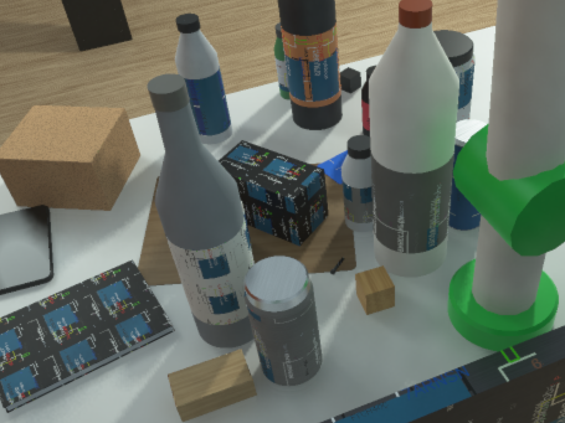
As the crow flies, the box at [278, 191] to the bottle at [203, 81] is 23.8 cm.
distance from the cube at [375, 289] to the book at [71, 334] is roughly 33.6 cm
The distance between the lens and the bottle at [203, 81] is 95.8 cm.
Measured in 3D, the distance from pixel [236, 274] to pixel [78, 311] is 22.3 cm.
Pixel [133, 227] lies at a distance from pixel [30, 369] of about 23.3 cm.
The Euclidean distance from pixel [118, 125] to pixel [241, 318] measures 37.0 cm.
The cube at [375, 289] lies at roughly 73.1 cm from the camera.
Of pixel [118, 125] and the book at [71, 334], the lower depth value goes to the book at [71, 334].
